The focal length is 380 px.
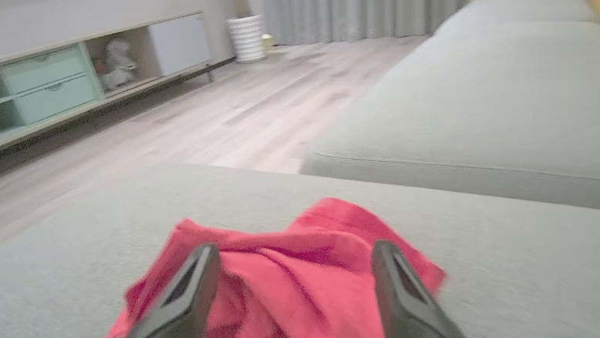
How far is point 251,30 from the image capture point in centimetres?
358.2

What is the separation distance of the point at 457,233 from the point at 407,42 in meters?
3.37

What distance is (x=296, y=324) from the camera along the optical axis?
168mm

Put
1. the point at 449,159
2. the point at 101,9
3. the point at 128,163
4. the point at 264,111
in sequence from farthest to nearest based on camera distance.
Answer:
the point at 101,9 → the point at 264,111 → the point at 128,163 → the point at 449,159

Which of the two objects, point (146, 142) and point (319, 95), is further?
point (319, 95)

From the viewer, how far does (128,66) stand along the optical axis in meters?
2.65

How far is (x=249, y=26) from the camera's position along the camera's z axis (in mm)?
3562

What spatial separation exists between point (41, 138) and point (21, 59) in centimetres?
61.6

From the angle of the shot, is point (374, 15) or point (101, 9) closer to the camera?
point (101, 9)

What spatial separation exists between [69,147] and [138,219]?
2010 millimetres

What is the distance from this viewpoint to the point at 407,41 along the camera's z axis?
347.8 centimetres

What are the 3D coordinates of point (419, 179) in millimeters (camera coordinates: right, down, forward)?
(176, 16, 565)

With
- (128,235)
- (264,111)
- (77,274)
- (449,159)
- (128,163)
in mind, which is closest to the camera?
(77,274)

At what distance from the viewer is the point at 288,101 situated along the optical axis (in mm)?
2275

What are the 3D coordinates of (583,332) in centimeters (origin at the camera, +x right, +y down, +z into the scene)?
(17.0, 9.7, 21.5)

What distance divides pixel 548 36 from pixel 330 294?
1.18 metres

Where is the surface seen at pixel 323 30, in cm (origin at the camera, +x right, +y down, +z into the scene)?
(23.4, -138.8, 408.2)

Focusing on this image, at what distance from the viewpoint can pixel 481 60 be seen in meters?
0.91

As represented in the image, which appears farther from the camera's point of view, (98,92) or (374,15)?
(374,15)

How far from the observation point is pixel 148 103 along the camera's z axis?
2.78 meters

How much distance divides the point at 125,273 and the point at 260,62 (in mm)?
3401

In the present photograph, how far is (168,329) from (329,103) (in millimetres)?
2092

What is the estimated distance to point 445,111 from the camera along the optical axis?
0.65 meters
